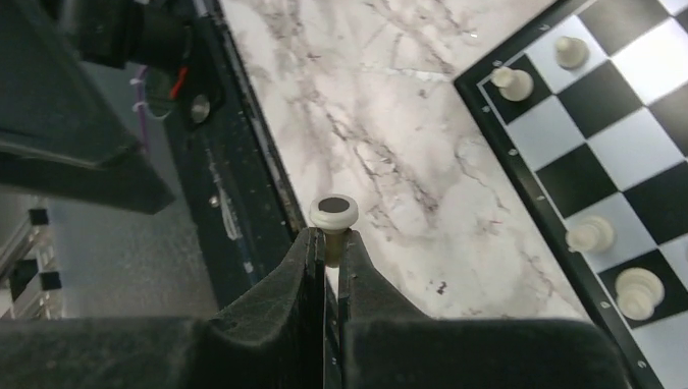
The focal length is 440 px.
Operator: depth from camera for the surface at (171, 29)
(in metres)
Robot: roughly 0.463 m
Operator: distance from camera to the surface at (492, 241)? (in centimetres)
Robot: roughly 28.4 cm
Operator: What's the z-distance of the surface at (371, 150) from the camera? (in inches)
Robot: roughly 13.5 in
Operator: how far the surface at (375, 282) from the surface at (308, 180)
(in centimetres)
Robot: roughly 29.3 cm
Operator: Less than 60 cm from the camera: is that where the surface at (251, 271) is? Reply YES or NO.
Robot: YES
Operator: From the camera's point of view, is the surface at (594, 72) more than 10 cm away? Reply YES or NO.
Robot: YES
